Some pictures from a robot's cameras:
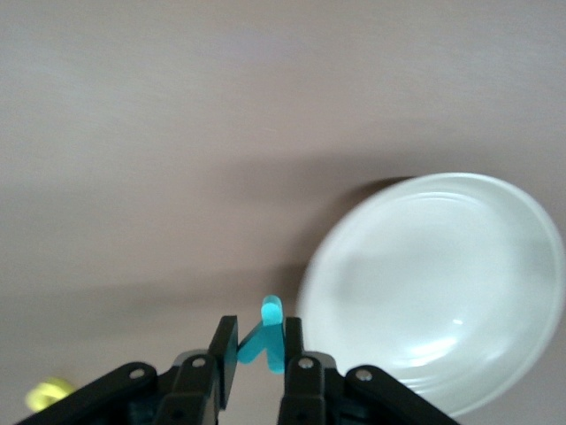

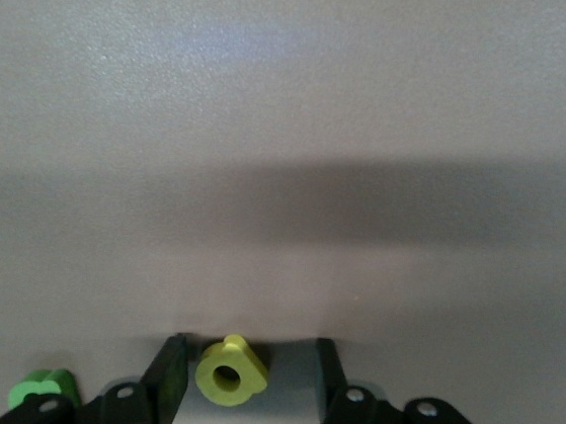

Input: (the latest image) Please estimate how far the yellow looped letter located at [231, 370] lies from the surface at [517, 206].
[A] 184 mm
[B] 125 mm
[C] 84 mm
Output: [B]
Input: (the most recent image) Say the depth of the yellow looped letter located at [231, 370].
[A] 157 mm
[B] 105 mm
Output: [A]
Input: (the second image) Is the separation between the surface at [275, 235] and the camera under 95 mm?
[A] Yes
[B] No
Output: [B]
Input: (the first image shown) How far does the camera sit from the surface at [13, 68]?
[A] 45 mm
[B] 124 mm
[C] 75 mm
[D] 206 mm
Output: [D]
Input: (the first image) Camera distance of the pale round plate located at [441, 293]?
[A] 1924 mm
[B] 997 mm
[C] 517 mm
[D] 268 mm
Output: [D]
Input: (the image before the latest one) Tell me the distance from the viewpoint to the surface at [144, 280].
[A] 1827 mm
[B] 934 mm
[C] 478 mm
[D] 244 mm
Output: [D]
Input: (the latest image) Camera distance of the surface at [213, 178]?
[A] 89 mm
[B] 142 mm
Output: [B]
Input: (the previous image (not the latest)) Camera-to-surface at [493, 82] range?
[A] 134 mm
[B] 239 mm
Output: [B]
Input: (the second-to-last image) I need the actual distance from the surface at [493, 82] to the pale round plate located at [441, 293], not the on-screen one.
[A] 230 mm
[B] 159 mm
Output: [B]
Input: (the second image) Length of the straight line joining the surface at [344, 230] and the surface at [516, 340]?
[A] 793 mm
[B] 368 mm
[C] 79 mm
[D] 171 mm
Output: [C]
